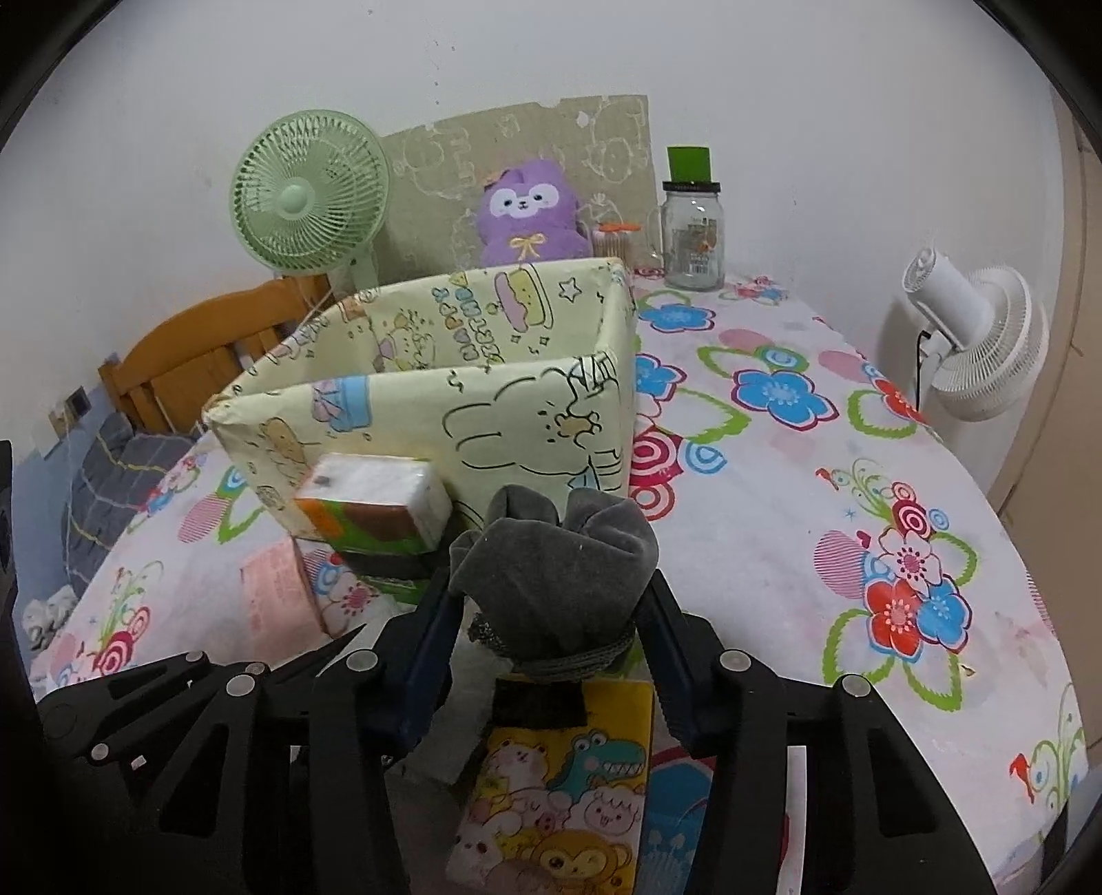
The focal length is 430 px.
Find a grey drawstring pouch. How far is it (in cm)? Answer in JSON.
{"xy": [555, 558], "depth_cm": 9.7}
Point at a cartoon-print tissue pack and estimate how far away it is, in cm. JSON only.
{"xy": [558, 792], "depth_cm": 9.3}
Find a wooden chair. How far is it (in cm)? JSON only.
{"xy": [200, 359], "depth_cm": 68.7}
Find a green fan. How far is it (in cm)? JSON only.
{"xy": [310, 200], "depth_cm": 34.5}
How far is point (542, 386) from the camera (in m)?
0.123
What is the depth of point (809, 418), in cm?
24.3
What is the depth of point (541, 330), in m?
0.259
